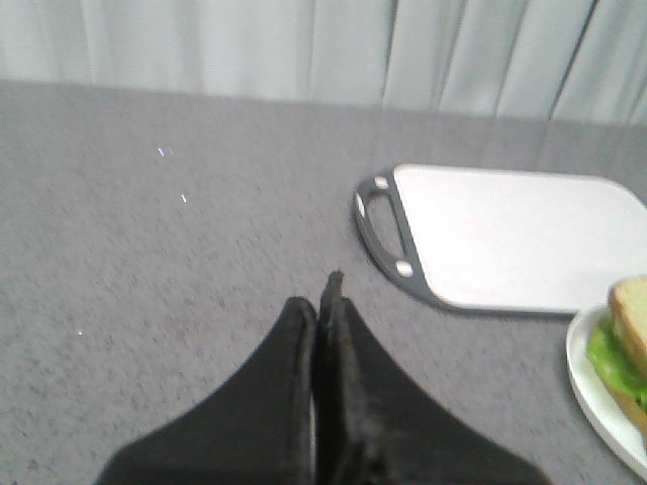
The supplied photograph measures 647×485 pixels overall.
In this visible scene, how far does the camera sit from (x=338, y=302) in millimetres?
113

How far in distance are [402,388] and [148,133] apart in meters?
0.63

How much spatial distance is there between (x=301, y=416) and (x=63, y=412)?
312 millimetres

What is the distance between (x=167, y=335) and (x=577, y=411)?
30.5cm

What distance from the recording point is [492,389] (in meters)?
0.37

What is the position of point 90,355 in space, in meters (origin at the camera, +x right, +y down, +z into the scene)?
(-0.167, 0.096, 0.357)

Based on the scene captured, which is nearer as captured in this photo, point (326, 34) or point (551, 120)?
point (326, 34)

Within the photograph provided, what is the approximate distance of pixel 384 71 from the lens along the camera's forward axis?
0.75 meters

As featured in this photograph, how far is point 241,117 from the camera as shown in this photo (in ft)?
2.33

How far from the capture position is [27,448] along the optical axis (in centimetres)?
29.7

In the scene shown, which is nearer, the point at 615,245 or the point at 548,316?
the point at 548,316

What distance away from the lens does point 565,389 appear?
374 millimetres

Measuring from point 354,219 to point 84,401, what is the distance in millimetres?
304

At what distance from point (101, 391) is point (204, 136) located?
0.39 m

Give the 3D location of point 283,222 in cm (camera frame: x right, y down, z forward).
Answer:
(-4.3, 0.3, 51.5)

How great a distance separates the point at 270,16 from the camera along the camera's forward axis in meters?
0.69

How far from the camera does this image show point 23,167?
21.75 inches

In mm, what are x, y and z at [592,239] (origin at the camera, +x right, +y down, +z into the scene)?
(285, 21, 530)

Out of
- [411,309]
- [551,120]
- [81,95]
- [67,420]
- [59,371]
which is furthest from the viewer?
[551,120]

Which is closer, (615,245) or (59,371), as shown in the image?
(59,371)

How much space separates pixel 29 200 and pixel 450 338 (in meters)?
0.43

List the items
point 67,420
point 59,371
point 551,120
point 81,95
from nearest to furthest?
point 67,420 < point 59,371 < point 81,95 < point 551,120

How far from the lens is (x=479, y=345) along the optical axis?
401 millimetres
